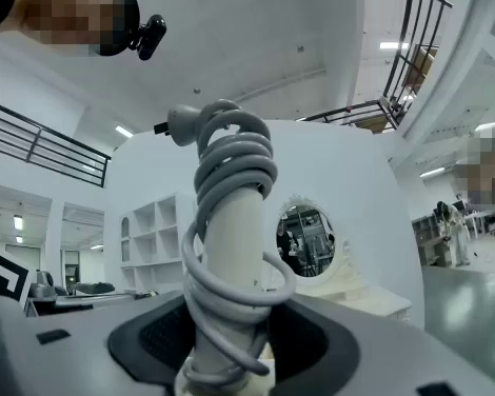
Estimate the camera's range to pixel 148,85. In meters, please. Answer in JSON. {"answer_m": 3.50}
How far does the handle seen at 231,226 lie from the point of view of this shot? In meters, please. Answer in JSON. {"answer_m": 0.09}
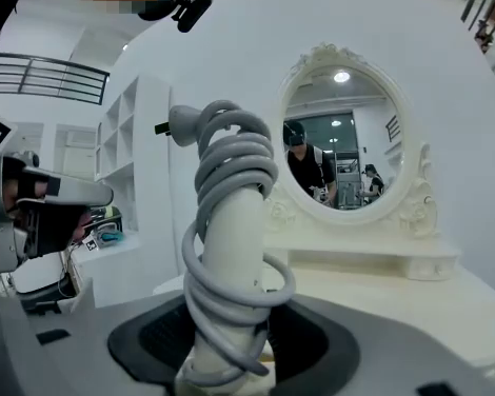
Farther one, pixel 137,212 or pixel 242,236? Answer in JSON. {"answer": "pixel 137,212"}
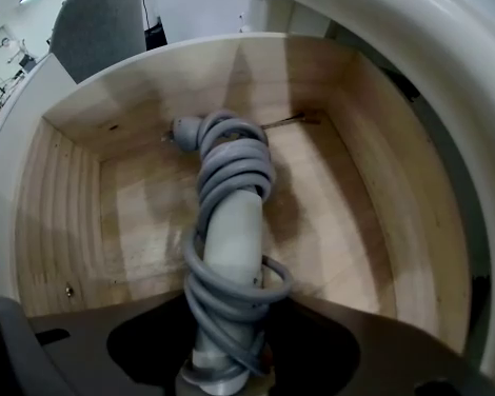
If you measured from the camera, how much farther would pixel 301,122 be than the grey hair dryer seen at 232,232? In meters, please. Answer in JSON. {"answer_m": 0.06}
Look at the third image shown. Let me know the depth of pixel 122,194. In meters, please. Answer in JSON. {"answer_m": 0.11}
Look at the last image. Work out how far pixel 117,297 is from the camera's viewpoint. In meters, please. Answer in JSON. {"answer_m": 0.09}
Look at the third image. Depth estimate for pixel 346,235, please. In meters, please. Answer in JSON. {"answer_m": 0.12}
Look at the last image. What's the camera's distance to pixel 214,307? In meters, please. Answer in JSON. {"answer_m": 0.07}
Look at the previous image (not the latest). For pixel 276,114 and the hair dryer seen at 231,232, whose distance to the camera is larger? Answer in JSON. {"answer": "pixel 276,114"}
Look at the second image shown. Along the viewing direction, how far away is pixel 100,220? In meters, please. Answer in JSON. {"answer_m": 0.80}
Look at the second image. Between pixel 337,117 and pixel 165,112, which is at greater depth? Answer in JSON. {"answer": "pixel 165,112"}
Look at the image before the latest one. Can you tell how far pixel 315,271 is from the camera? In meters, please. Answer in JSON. {"answer_m": 0.47}
